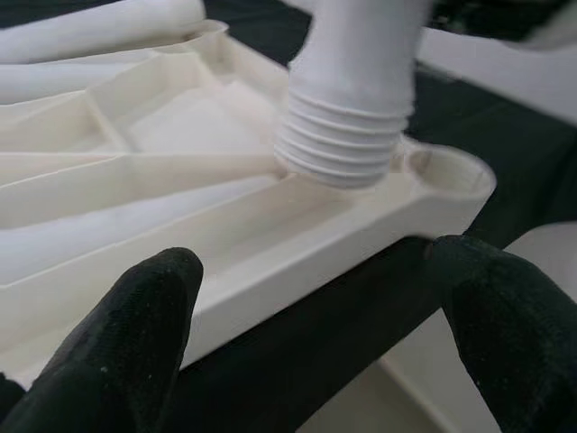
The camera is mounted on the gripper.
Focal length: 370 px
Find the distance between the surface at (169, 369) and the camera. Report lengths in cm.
~7.5 centimetres
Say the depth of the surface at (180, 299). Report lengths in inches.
~3.3 inches
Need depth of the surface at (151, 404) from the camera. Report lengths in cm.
~6.7 centimetres
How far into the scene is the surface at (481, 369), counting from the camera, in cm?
~7.7 centimetres
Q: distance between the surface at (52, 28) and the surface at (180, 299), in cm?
~29.9 centimetres
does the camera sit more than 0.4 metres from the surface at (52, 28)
no
